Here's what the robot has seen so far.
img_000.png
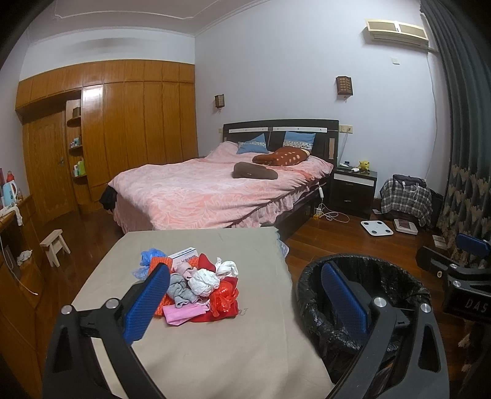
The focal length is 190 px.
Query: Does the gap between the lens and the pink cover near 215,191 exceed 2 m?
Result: No
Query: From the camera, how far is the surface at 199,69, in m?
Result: 3.00 m
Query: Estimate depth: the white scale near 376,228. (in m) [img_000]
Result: 1.50 m
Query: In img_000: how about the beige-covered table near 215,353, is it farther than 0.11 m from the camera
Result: Yes
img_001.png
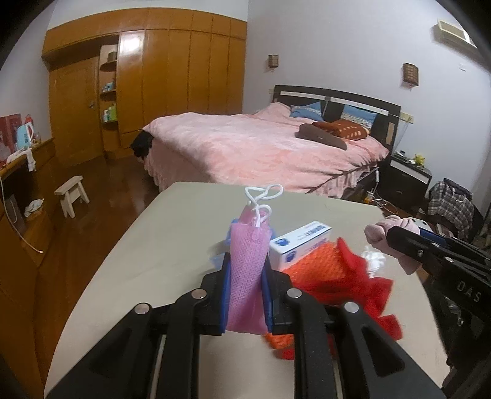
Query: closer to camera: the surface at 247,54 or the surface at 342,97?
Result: The surface at 342,97
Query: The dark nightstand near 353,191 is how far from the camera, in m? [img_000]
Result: 1.72 m
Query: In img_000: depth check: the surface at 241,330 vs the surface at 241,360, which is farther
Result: The surface at 241,330
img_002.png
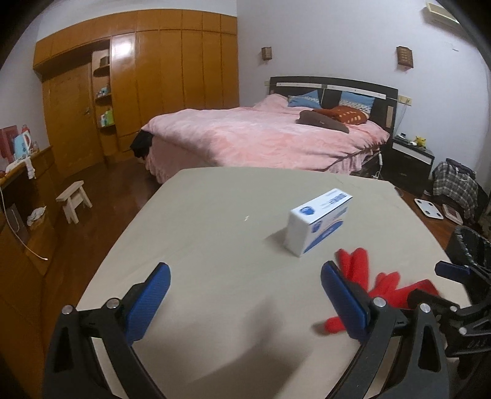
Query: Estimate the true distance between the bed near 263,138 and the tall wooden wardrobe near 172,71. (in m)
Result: 2.73 m
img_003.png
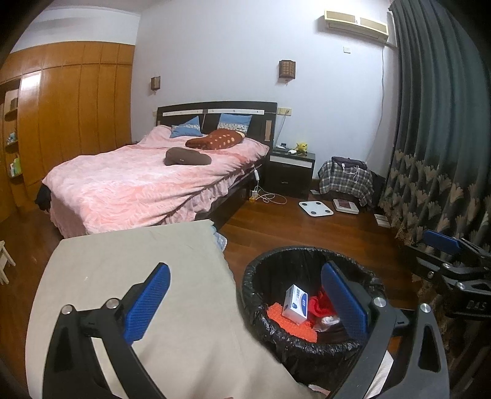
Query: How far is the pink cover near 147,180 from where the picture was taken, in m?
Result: 0.87 m
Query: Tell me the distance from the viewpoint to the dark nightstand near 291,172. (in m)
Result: 1.91 m
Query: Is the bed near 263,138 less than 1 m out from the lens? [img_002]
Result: Yes
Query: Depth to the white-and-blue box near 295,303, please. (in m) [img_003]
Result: 0.40 m
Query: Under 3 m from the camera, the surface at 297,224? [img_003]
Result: Yes
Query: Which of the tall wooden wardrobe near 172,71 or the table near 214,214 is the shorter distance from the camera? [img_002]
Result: The table
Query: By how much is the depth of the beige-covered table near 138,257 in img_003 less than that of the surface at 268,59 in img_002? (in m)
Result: 1.88 m
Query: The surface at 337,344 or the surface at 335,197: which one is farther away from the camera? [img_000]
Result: The surface at 335,197
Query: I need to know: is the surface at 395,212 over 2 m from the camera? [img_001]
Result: No
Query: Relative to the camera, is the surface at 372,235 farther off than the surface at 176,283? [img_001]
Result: No
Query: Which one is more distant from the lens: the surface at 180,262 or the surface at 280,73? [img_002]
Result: The surface at 280,73
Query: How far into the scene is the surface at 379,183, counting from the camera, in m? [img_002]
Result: 0.40 m
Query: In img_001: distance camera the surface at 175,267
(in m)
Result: 0.26 m
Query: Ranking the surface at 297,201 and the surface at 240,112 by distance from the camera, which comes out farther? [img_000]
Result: The surface at 240,112
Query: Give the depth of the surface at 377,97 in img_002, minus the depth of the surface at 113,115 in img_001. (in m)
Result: -0.61 m
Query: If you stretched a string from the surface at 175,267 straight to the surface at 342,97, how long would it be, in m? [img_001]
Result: 2.52 m
